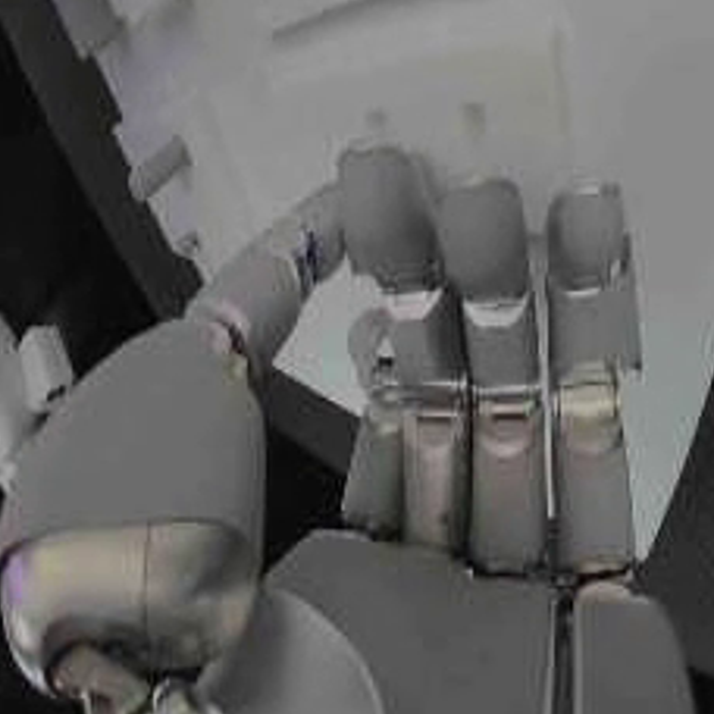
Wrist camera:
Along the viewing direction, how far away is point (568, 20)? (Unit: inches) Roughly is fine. 3 inches
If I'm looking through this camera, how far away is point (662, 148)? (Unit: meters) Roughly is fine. 0.09 meters
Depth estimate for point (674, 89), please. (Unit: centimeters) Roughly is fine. 8 centimeters
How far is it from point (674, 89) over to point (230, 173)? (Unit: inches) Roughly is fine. 8 inches
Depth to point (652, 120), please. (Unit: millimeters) 84 millimeters
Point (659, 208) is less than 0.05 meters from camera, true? nope
